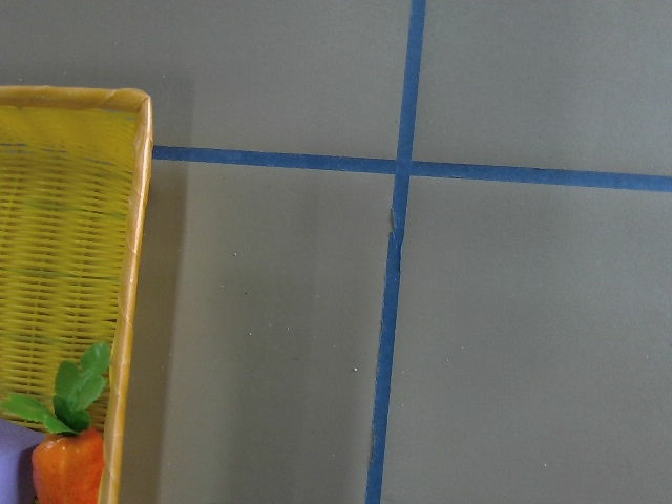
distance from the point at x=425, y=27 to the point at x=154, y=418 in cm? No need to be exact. 34 cm
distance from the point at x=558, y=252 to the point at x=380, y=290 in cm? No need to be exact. 12 cm
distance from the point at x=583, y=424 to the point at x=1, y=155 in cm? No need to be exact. 45 cm
